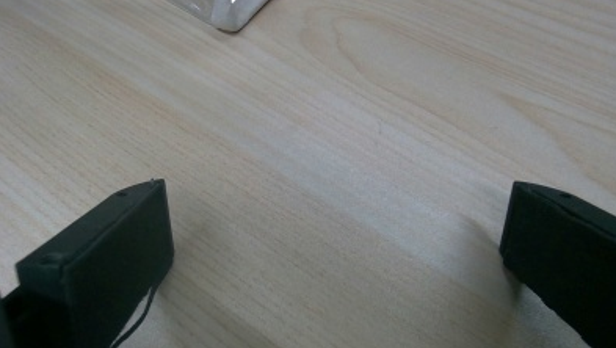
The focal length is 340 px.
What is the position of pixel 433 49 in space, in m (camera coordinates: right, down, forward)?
(0.049, -0.049, 0.132)

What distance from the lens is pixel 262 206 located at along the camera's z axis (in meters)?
0.10

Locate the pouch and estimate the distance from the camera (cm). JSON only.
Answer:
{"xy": [235, 8], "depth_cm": 13.5}

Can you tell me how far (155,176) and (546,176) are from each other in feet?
0.41

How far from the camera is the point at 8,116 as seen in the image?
11.8cm

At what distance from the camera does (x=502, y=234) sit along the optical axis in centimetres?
9.4

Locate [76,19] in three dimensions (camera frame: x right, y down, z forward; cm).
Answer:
(-9.7, -6.5, 13.9)

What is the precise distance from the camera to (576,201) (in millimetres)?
71

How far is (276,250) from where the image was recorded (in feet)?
0.32

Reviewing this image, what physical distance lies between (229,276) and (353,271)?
3.5 centimetres

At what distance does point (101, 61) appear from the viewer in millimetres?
129

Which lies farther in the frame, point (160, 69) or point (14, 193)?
point (160, 69)

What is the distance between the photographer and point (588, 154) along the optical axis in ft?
0.37

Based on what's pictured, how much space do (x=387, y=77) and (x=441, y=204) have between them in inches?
2.01

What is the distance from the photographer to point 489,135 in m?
0.12

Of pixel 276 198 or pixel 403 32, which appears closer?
pixel 276 198

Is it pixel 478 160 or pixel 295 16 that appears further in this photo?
pixel 295 16

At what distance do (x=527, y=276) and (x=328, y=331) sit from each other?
50 mm
